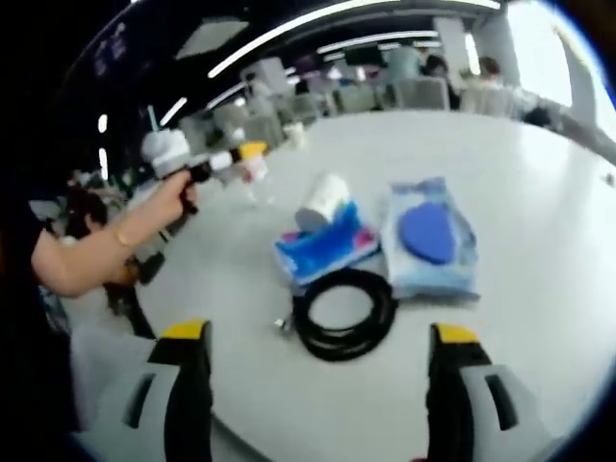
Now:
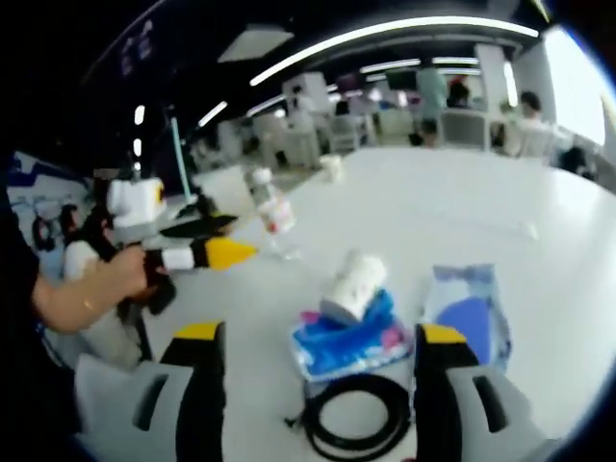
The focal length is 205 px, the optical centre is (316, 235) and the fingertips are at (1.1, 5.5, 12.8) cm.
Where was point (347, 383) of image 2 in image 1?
[330, 280]
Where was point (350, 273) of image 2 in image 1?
[319, 187]
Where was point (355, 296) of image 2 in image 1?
[324, 203]
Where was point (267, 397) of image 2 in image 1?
[256, 312]
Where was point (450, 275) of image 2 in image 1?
[407, 190]
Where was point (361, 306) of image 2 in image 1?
[330, 210]
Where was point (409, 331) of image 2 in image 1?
[376, 232]
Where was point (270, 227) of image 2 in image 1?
[247, 177]
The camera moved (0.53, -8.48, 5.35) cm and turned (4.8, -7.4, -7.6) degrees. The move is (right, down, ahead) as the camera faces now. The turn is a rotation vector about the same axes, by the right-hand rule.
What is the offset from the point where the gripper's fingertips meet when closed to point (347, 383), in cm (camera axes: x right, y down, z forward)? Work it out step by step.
Match in image 1: (330, 280)
Lens distortion: too large to triangulate
Depth ≈ 17.5 cm
Right of the camera ≈ 3.4 cm
Down from the camera ≈ 15.9 cm
Offset = (right, down, depth) - fingertips = (3.4, 15.9, 17.5) - (1.1, 5.5, 12.8) = (2.3, 10.4, 4.7) cm
Between the fingers? no
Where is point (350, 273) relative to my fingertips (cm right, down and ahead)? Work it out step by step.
Match in image 1: (319, 187)
Lens distortion: small
With the camera's turn undone = (319, 187) rotated by (-4.8, 7.4, 7.6) degrees = (351, 207)
Shift in y = 207 - 273 = -66 px
Pixels from centre = 207 - 235 = -28 px
Depth = (focal length × move down - pixels from centre × move ahead) / shift = (205 × (-8.48) - (-28) × 5.35) / (-66) = (-1738.4 - (-149.8)) / (-66) = -1588.6 / (-66) = 24.1 cm
Right of the camera ≈ 4.2 cm
Down from the camera ≈ 4.7 cm
Offset = (right, down, depth) - fingertips = (4.2, 4.7, 24.1) - (1.1, 5.5, 12.8) = (3.1, -0.8, 11.3) cm
Between the fingers? no
